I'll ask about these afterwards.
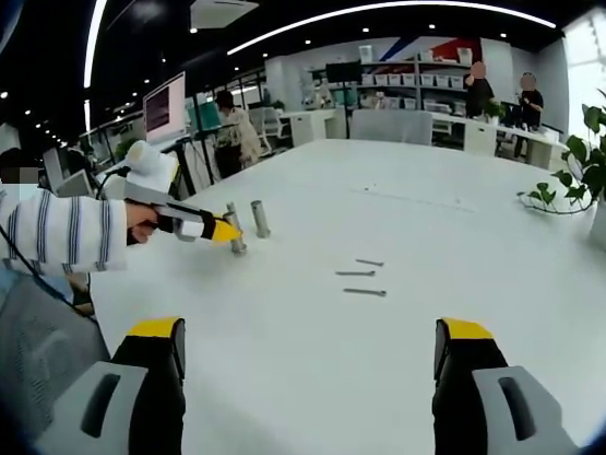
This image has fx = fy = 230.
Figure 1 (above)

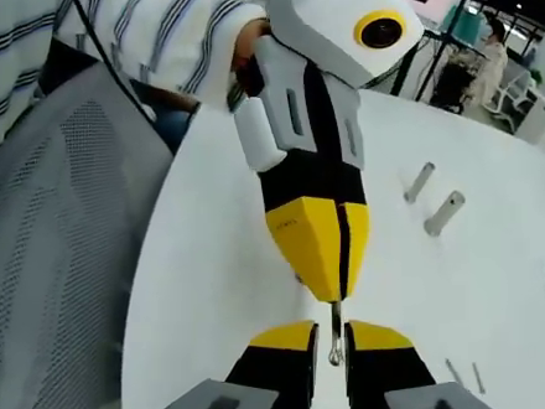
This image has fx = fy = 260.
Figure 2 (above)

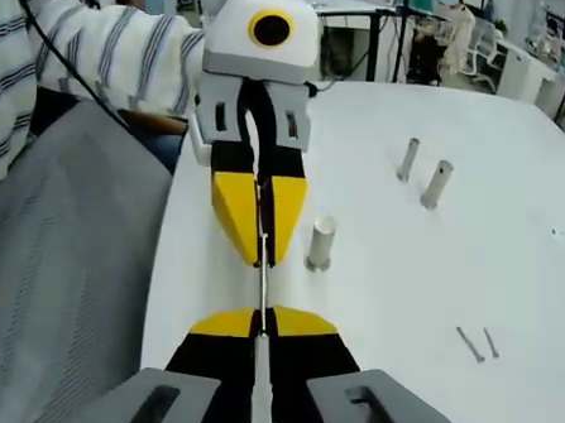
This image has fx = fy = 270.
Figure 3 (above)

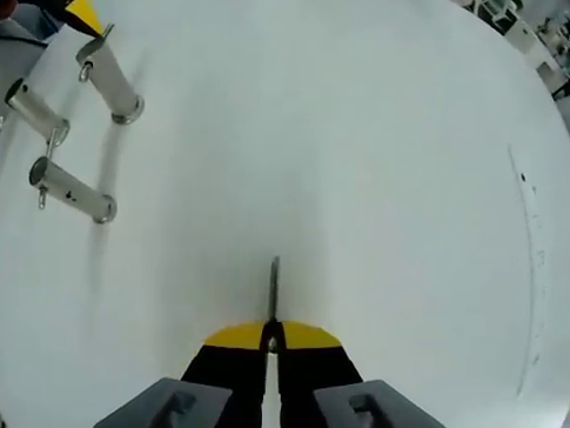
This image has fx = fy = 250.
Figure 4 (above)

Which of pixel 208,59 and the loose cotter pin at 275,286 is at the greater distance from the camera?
pixel 208,59
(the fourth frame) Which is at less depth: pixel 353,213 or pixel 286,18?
pixel 353,213
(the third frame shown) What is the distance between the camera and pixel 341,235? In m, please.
0.28
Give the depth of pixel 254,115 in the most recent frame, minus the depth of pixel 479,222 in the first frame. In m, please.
-0.20
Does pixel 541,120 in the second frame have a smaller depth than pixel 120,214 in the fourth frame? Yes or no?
no
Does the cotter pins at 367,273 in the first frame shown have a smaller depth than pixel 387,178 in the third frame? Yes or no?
yes
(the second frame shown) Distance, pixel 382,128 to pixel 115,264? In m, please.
0.45
